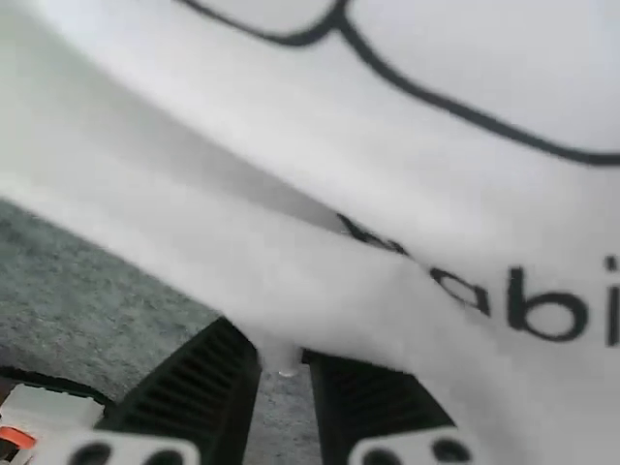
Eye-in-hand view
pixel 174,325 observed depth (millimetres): 158
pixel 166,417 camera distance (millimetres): 82
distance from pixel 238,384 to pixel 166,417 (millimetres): 17
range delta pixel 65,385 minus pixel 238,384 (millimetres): 133
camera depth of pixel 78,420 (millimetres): 223
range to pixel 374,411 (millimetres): 87
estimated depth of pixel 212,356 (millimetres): 99
